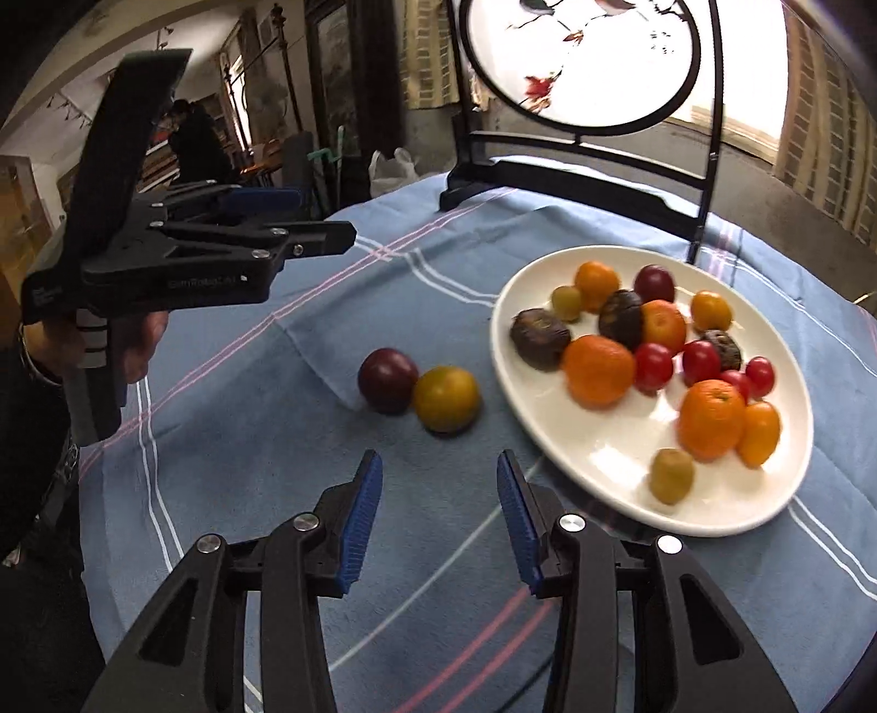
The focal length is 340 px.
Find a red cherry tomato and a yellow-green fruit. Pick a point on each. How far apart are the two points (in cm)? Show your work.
Red cherry tomato: pixel (653, 357), depth ≈ 17.9 cm
Yellow-green fruit: pixel (445, 399), depth ≈ 18.4 cm
Gap across the image ≈ 13.0 cm
Depth gap = 18.4 - 17.9 = 0.5 cm
Straight-line distance = √(gap across the image² + depth gap²) = √(13.0² + 0.5²) = 13.0 cm
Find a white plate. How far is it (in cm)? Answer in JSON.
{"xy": [604, 449], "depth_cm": 17.1}
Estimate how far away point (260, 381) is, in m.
0.247
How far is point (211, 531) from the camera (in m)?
0.162
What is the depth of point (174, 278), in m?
0.090
